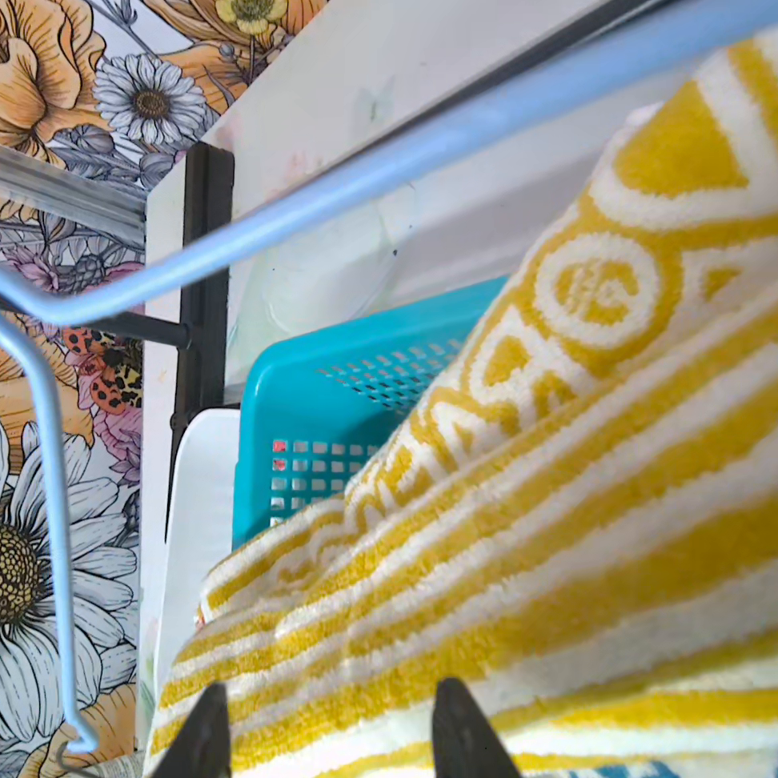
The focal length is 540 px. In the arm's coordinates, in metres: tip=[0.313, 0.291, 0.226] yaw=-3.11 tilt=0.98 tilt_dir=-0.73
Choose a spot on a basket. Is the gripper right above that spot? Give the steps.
Basket: at (335, 386)
Going straight down, the gripper lands at: (513, 636)
Gap right in the image ≈ -0.152 m
Gap up in the image ≈ 0.088 m
Image right, in the arm's axes = (cos(yaw), sin(yaw)) = (cos(-3.11), sin(-3.11)) = (-1.000, -0.032)
Image up, in the arm's axes = (-sin(yaw), cos(yaw)) = (0.032, -1.000)
Move = gap right × image right + gap up × image up = -0.152 × (-1.000, -0.032) + 0.088 × (0.032, -1.000) = (0.155, -0.083) m
New position = tip + move = (0.313, 0.291) + (0.155, -0.083) = (0.468, 0.208) m
Distance to move = √(0.155² + (-0.083)²) = 0.176 m
Lined up (within 0.02 m)? 0.176 ≥ 0.02, so no
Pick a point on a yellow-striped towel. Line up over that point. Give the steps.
Yellow-striped towel: at (735, 506)
Going straight down, the gripper lands at: (513, 636)
Gap right in the image ≈ 0.049 m
Gap up in the image ≈ 0.032 m
Image right, in the arm's axes = (cos(yaw), sin(yaw)) = (cos(-3.11), sin(-3.11)) = (-1.000, -0.032)
Image up, in the arm's axes = (-sin(yaw), cos(yaw)) = (0.032, -1.000)
Move = gap right × image right + gap up × image up = 0.049 × (-1.000, -0.032) + 0.032 × (0.032, -1.000) = (-0.048, -0.034) m
New position = tip + move = (0.313, 0.291) + (-0.048, -0.034) = (0.265, 0.257) m
Distance to move = √((-0.048)² + (-0.034)²) = 0.059 m
Already lined up (within 0.02 m)? 0.059 ≥ 0.02, so no
